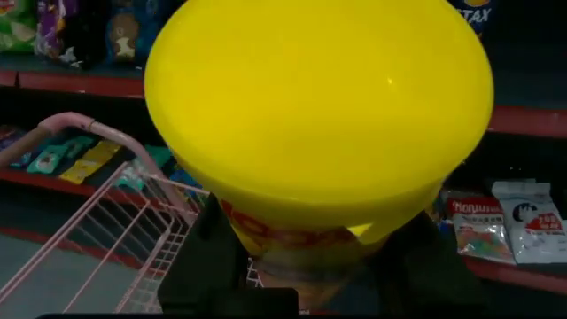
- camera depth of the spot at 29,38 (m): 0.798
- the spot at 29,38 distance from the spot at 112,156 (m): 0.451
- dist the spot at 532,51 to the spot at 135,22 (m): 0.855
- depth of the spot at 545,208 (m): 0.724
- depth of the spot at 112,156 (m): 1.109
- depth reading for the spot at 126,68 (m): 0.678
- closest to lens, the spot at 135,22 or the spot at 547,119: spot at 547,119
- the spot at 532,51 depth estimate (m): 0.586
